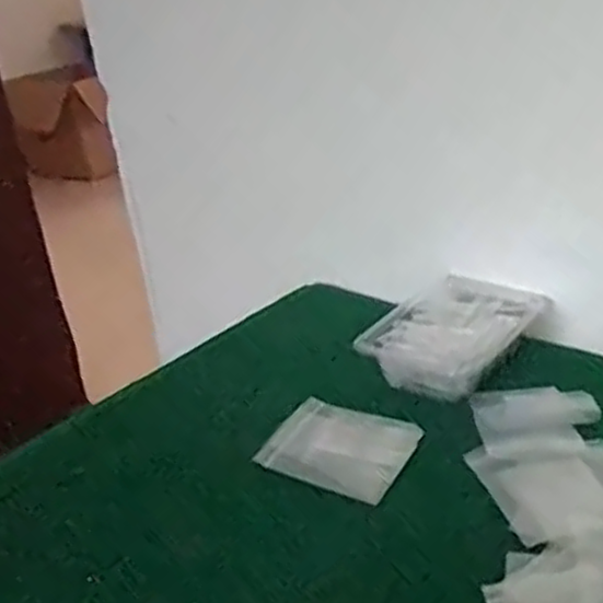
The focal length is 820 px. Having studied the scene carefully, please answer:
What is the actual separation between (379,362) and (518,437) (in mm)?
152

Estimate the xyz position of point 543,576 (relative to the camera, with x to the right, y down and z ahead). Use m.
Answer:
(0.162, 0.184, 0.540)

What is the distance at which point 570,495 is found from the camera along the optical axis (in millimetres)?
614

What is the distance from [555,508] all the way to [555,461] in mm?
62

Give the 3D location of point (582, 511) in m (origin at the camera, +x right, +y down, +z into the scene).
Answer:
(0.208, 0.156, 0.597)

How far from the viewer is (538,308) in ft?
2.582

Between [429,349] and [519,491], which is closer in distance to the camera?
[519,491]

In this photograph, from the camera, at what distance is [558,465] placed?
65.1cm

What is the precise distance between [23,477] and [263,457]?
19.3 cm

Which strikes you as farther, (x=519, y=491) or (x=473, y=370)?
(x=473, y=370)

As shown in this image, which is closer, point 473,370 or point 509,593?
point 509,593

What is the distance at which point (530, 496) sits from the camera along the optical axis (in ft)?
2.036

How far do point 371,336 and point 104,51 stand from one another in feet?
2.047

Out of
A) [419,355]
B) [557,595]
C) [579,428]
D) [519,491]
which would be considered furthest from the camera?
[419,355]

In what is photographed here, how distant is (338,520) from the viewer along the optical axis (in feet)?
2.104

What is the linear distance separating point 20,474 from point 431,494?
330 millimetres

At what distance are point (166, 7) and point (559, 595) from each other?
0.851 meters

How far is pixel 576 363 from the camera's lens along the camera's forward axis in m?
0.760

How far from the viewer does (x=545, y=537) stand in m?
0.585

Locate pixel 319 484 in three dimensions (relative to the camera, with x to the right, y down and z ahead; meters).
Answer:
(0.015, 0.150, 0.671)

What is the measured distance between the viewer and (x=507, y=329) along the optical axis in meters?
0.786

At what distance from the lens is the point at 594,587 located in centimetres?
53.0

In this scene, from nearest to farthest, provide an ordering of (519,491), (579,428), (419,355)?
(519,491)
(579,428)
(419,355)
